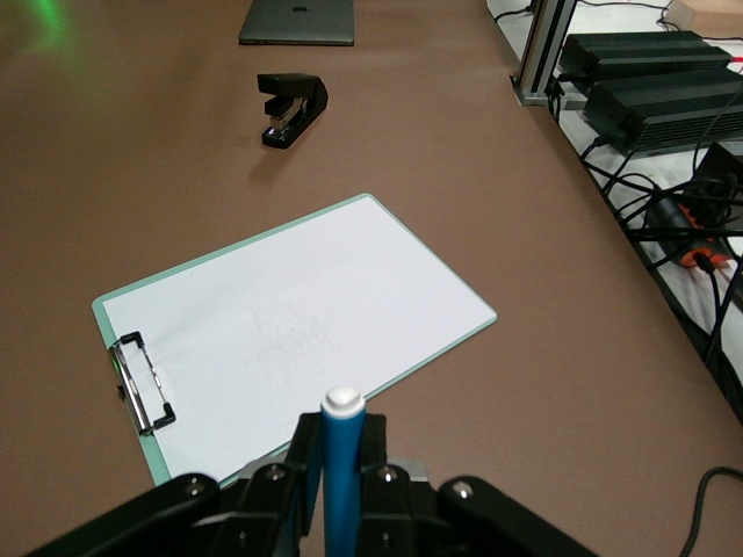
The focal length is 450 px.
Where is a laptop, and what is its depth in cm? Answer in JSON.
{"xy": [274, 22], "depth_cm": 85.8}
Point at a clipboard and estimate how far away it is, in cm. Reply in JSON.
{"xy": [323, 302], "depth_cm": 42.1}
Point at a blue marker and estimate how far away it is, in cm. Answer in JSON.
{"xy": [344, 406], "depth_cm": 14.2}
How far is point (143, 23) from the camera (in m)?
0.85
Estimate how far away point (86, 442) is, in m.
0.33
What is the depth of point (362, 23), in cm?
90.7
